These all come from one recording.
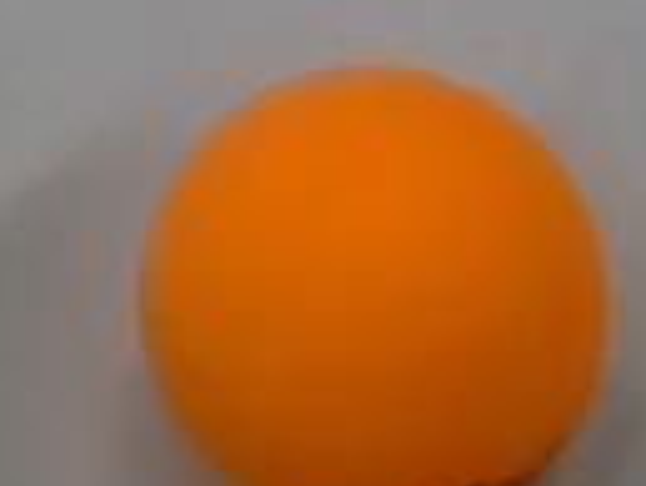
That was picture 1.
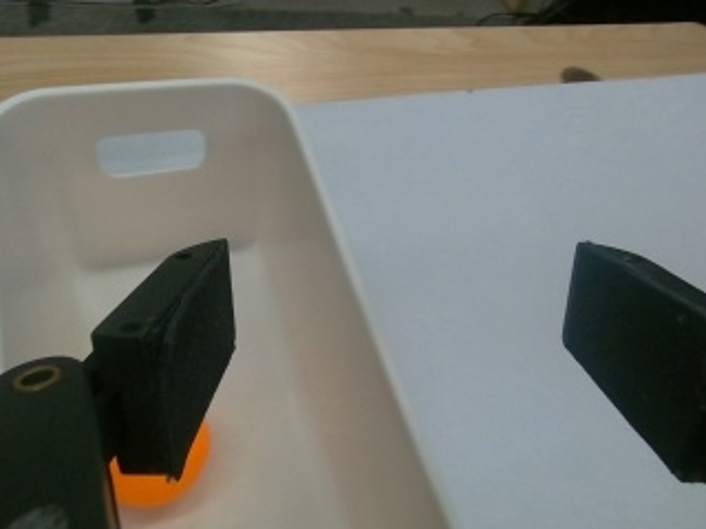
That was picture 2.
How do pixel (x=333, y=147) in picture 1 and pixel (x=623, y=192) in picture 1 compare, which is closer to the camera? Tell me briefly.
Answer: Pixel (x=333, y=147) in picture 1 is nearer the lens.
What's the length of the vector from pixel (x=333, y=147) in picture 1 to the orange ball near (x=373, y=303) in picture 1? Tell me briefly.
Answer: Around 0.013 metres, point to point.
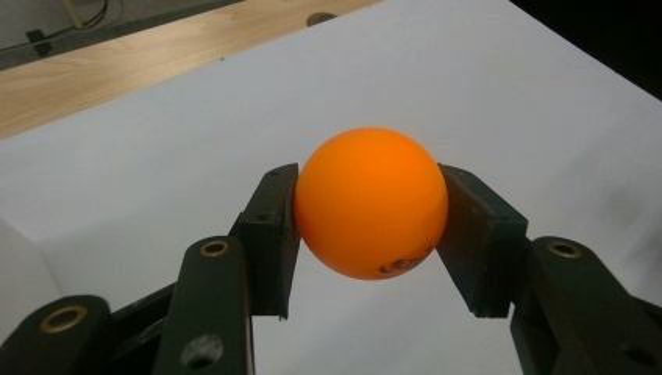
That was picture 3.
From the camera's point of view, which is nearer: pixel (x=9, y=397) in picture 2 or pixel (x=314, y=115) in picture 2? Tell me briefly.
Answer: It's pixel (x=9, y=397) in picture 2.
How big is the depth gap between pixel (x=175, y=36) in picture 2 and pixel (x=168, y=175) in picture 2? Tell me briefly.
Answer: Roughly 0.157 metres farther from the camera.
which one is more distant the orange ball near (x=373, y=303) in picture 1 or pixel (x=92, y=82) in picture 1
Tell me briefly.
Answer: That's pixel (x=92, y=82) in picture 1.
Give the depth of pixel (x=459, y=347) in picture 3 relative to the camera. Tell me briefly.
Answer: Estimated at 0.225 metres.
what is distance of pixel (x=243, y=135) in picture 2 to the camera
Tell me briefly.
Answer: Somewhere near 0.195 metres.
